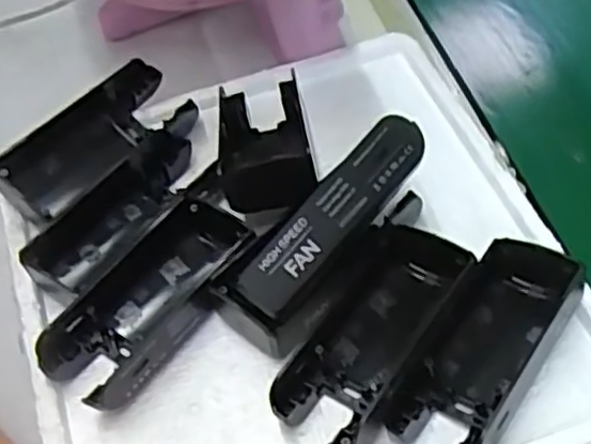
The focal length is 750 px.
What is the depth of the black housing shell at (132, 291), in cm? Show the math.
Edges: (58, 383), (229, 213)
True size ~ 11.2 cm
Size in the image = sqrt((229 - 58)**2 + (383 - 213)**2) = 241 px
Distance from the camera = focal length * true size / size in the image = 750 * 11.2 / 241 = 34.9 cm
